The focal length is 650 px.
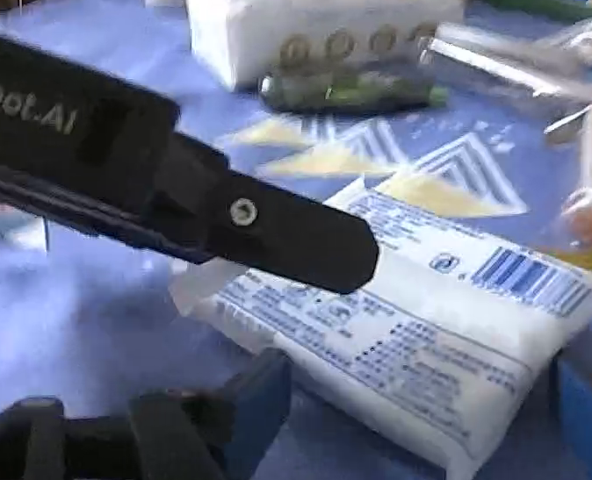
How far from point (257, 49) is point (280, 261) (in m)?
0.230

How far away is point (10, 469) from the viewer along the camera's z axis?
3.15 inches

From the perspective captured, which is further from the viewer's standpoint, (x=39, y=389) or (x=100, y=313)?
(x=100, y=313)

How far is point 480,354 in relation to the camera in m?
0.127

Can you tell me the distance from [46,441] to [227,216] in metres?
0.055

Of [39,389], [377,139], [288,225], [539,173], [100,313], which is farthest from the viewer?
[377,139]

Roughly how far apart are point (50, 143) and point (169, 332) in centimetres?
11.2

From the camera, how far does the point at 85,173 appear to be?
3.60 inches

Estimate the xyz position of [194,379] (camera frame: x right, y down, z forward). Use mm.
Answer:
(-29, 38, 176)

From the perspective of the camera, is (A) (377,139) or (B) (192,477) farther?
(A) (377,139)

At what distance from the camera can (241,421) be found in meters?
0.097

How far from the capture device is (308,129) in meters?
0.288

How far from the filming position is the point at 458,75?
0.325 m

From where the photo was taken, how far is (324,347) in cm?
15.0

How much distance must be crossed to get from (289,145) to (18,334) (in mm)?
138

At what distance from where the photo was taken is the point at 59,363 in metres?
0.189

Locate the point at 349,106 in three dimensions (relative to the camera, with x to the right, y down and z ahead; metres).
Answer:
(0.024, -0.061, 0.294)

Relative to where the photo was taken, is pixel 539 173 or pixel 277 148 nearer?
pixel 539 173

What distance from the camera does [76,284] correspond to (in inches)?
8.64

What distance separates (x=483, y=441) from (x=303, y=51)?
0.264 meters

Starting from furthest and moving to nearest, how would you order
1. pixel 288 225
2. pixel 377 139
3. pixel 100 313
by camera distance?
1. pixel 377 139
2. pixel 100 313
3. pixel 288 225

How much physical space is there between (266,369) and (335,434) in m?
0.045

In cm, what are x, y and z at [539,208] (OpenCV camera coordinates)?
(8.5, -1.1, 21.8)
